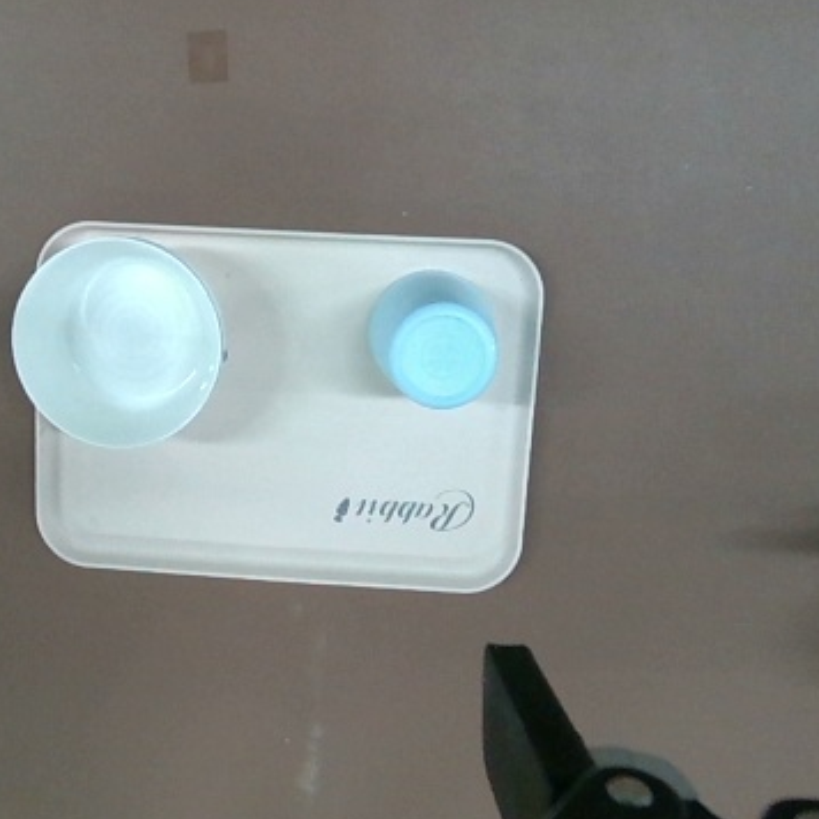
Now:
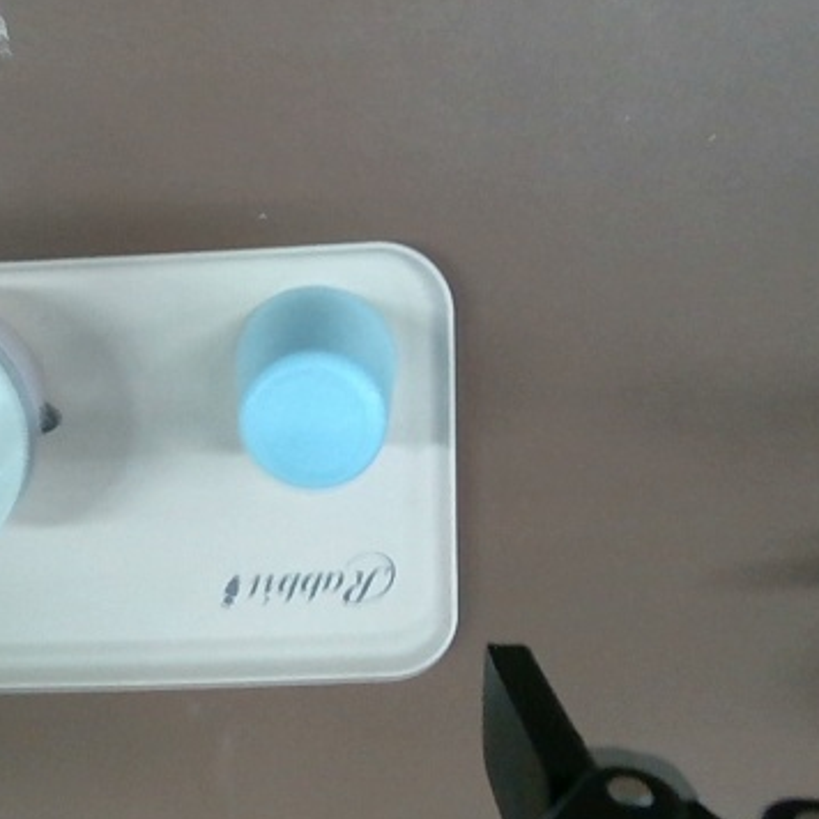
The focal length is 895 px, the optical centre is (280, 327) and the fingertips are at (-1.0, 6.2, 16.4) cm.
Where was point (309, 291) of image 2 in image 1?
[434, 273]
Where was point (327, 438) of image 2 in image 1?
[456, 365]
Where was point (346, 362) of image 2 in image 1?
[473, 314]
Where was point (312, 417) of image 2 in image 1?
[446, 348]
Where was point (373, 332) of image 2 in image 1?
[483, 306]
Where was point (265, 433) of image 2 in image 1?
[410, 358]
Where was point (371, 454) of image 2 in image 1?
[480, 389]
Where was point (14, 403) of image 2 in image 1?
[203, 333]
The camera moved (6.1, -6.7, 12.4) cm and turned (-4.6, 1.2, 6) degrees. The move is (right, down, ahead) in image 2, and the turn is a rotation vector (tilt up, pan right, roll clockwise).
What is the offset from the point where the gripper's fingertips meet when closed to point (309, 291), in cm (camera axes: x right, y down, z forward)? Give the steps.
Same point in image 1: (434, 273)
Lens distortion: small
With the camera's turn undone = (434, 273) rotated by (4.6, -1.2, -6) degrees = (406, 186)
Disparity in y = 186 − 291 = -105 px
Pixels from centre = 186 − 327 = -141 px
Depth = (focal length × move down − pixels from centre × move ahead) ÷ disparity = (895 × (-6.7) − (-141) × 12.4) ÷ (-105) = (-5996.5 − (-1748.4)) ÷ (-105) = -4248.1 ÷ (-105) = 40.5 cm
Right of the camera = (x − centre x) × depth ÷ focal length = (309 − 280) × 40.5 ÷ 895 = 1.3 cm
Down from the camera = (y − centre y) × depth ÷ focal length = (291 − 327) × 40.5 ÷ 895 = -1.6 cm
From the fingertips = (right, down, depth) − fingertips = (1.3, -1.6, 40.5) − (-1.0, 6.2, 16.4) = (2.3, -7.8, 24.1) cm
If I closed now, would that point be between the fingertips? no
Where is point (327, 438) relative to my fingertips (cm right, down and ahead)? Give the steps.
Same point in image 1: (456, 365)
Lens distortion: small
With the camera's turn undone = (456, 365) rotated by (4.6, -1.2, -6) degrees = (436, 276)
Disparity in y = 276 − 438 = -162 px
Pixels from centre = 276 − 327 = -51 px
Depth = (focal length × move down − pixels from centre × move ahead) ÷ disparity = (895 × (-6.7) − (-51) × 12.4) ÷ (-162) = (-5996.5 − (-632.4)) ÷ (-162) = -5364.1 ÷ (-162) = 33.1 cm
Right of the camera = (x − centre x) × depth ÷ focal length = (327 − 280) × 33.1 ÷ 895 = 1.7 cm
Down from the camera = (y − centre y) × depth ÷ focal length = (438 − 327) × 33.1 ÷ 895 = 4.1 cm
From the fingertips = (right, down, depth) − fingertips = (1.7, 4.1, 33.1) − (-1.0, 6.2, 16.4) = (2.7, -2.1, 16.7) cm
If I closed now, would that point be between the fingertips? no
